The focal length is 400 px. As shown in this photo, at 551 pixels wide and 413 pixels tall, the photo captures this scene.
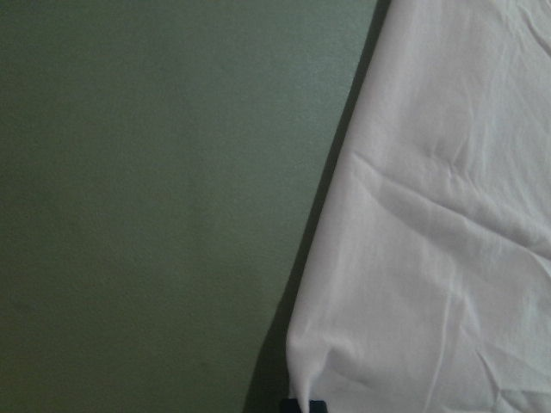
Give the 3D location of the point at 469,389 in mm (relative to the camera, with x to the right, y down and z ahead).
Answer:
(93, 87, 192)

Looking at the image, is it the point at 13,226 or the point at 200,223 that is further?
the point at 200,223

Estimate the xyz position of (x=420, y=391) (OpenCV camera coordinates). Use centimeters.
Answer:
(6.5, 8.2, 17.9)

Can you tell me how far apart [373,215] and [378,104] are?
0.05m

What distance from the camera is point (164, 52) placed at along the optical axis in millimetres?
146

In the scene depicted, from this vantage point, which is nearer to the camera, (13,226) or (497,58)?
(13,226)

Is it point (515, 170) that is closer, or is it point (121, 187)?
point (121, 187)

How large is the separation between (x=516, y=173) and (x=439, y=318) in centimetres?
9.2

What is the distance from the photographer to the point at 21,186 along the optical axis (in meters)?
0.13

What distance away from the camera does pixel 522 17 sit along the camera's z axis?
0.22 metres

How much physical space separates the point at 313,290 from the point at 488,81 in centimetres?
14.6

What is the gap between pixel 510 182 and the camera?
0.21 metres

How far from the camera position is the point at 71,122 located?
133mm

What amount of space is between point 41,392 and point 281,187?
0.352 feet

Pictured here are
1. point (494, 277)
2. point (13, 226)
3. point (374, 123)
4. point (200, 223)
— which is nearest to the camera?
point (13, 226)

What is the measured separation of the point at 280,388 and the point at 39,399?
0.08 meters

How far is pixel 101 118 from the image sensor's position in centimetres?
13.7

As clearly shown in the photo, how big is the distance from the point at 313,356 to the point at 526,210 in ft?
0.48

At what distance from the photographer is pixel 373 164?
0.18m

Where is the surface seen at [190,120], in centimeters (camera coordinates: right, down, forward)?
(-3.2, -3.3, 14.9)

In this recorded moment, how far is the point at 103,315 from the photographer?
134mm

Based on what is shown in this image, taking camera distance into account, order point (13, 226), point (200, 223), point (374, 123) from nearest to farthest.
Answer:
point (13, 226) → point (200, 223) → point (374, 123)

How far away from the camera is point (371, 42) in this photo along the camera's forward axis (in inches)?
7.20
